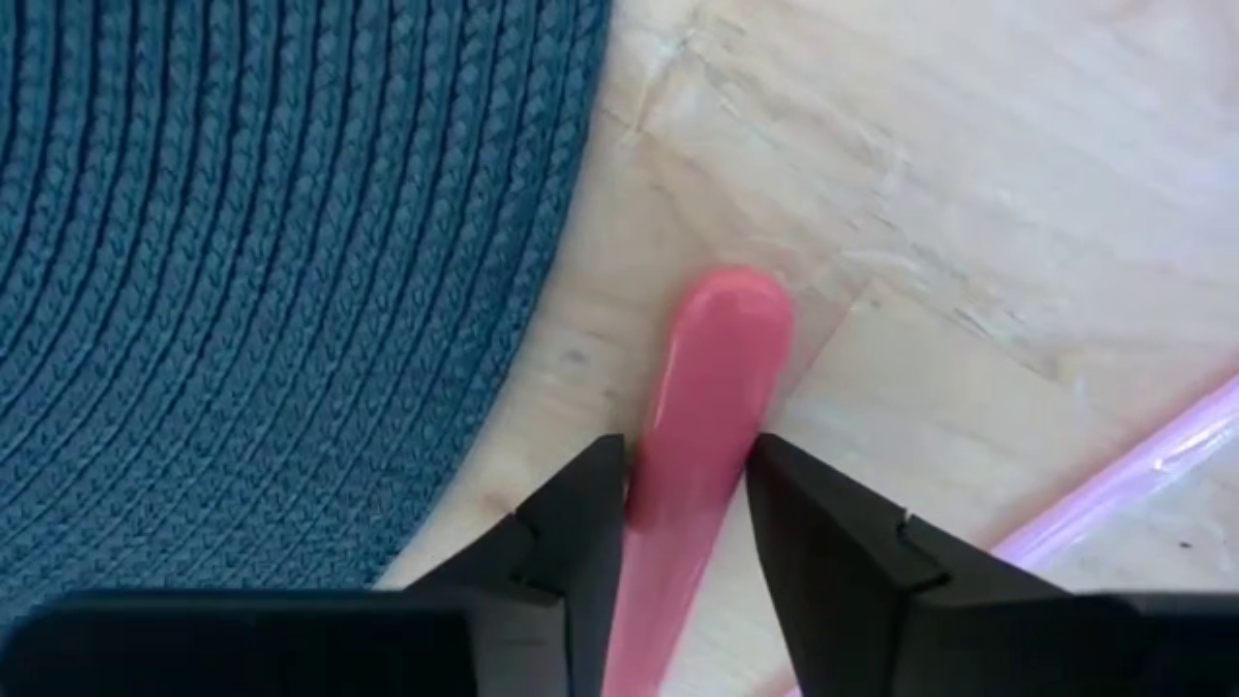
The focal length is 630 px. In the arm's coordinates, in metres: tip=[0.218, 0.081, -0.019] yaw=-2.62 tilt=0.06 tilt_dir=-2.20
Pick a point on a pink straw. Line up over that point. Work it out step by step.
Pink straw: pixel (1121, 484)
Going straight down, the gripper lands at: (682, 459)
Error right in the image ~ 0.075 m
Error up in the image ~ -0.003 m
Image right, in the arm's axes = (cos(yaw), sin(yaw)) = (cos(-2.62), sin(-2.62)) = (-0.867, -0.498)
Image up, in the arm's axes = (-sin(yaw), cos(yaw)) = (0.498, -0.867)
Move = error right * image right + error up * image up = 0.075 * (-0.867, -0.498) + (-0.003) * (0.498, -0.867) = (-0.067, -0.035) m
Goal = tip + move = (0.218, 0.081) + (-0.067, -0.035) = (0.151, 0.046) m
Distance to move = sqrt((-0.067)**2 + (-0.035)**2) = 0.076 m
Already lined up (within 0.02 m)? 0.076 >= 0.02, so no
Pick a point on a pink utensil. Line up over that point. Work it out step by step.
Pink utensil: pixel (709, 366)
Going straight down, the gripper lands at: (682, 459)
Error right in the image ~ 0.003 m
Error up in the image ~ 0.020 m
Image right, in the arm's axes = (cos(yaw), sin(yaw)) = (cos(-2.62), sin(-2.62)) = (-0.867, -0.498)
Image up, in the arm's axes = (-sin(yaw), cos(yaw)) = (0.498, -0.867)
Move = error right * image right + error up * image up = 0.003 * (-0.867, -0.498) + 0.020 * (0.498, -0.867) = (0.007, -0.019) m
Goal = tip + move = (0.218, 0.081) + (0.007, -0.019) = (0.225, 0.062) m
Distance to move = sqrt(0.007**2 + (-0.019)**2) = 0.02025 m
Already lined up (within 0.02 m)? 0.02025 >= 0.02, so no
